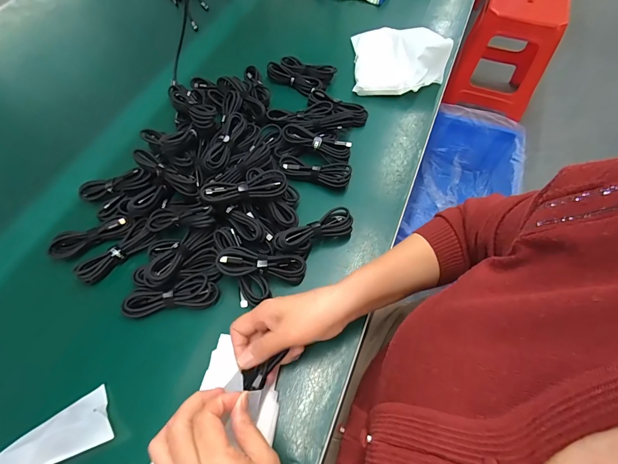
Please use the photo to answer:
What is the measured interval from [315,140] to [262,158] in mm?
91

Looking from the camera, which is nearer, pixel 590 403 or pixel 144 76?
pixel 590 403

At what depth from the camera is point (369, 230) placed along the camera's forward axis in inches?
18.58

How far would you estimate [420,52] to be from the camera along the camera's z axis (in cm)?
58.0

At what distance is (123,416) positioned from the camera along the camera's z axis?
381 mm

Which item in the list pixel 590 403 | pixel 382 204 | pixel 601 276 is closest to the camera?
pixel 590 403

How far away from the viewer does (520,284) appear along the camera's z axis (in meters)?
0.23

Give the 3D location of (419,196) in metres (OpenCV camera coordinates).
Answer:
(0.475, -0.150, 1.414)

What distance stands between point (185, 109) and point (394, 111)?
0.36m

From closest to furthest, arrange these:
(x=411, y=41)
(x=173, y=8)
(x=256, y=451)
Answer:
(x=256, y=451) < (x=411, y=41) < (x=173, y=8)

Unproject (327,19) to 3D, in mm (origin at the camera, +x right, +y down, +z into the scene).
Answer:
(46, -530, 824)

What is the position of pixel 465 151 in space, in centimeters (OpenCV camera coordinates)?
(68.8, -35.2, 145.1)

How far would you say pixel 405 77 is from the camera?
23.30 inches

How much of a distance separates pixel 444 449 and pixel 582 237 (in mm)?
160

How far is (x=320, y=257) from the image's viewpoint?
45.8cm

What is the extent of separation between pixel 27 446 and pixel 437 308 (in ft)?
1.34

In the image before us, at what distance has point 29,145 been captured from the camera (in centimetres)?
58.6

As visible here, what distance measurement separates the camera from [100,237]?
1.500 ft

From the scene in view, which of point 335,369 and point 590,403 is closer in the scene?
point 590,403

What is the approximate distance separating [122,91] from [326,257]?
1.849 feet

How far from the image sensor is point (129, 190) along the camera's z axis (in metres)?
0.48

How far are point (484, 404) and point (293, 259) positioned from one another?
268mm
